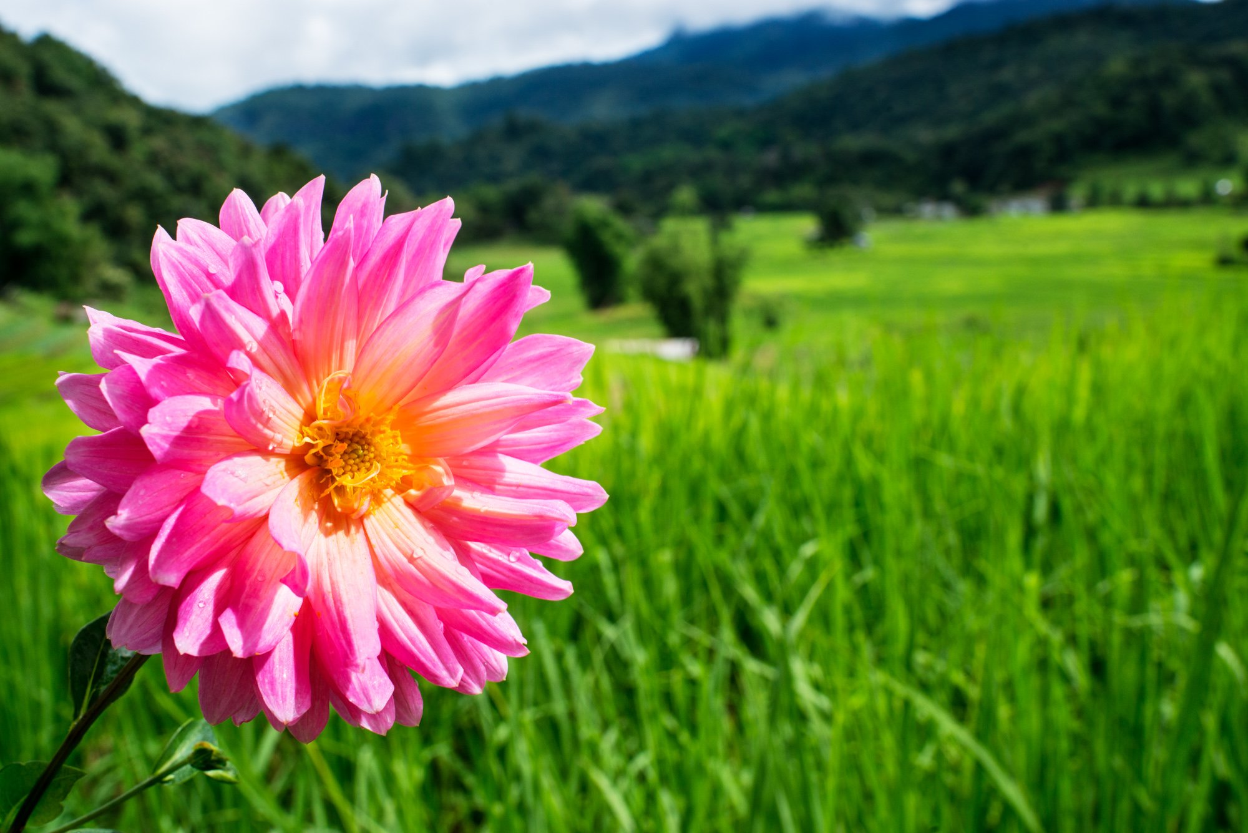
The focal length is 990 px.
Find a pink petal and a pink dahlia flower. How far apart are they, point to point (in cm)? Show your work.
Pink petal: pixel (469, 417), depth ≈ 27.4 cm
Pink dahlia flower: pixel (323, 462), depth ≈ 28.0 cm
Offset in the image plane ≈ 4.4 cm
Depth offset = 28.0 - 27.4 = 0.6 cm
Straight-line distance = √(offset in the image plane² + depth offset²) = √(4.4² + 0.6²) = 4.4 cm
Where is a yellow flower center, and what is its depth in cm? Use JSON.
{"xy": [354, 450], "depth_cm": 27.9}
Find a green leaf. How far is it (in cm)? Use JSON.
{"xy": [93, 664], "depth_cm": 23.3}
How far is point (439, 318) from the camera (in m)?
0.269
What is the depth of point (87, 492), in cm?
23.8
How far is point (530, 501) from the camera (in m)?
0.276
